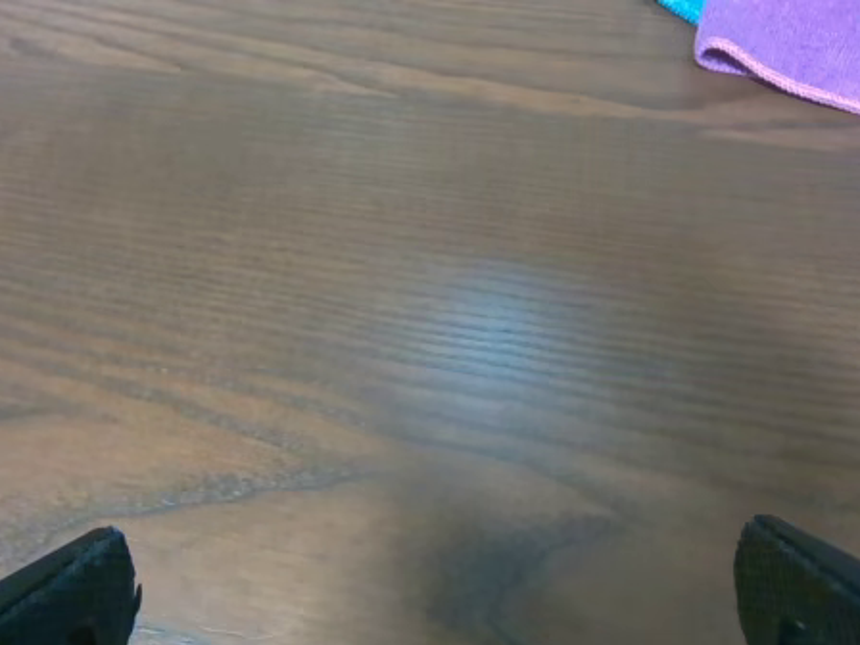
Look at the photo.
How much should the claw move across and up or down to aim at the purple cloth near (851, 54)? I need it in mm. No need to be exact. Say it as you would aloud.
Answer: One hundred ninety-three millimetres to the right, then seventy-four millimetres up
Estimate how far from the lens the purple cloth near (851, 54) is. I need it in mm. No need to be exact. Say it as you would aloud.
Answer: Two hundred seventy-nine millimetres
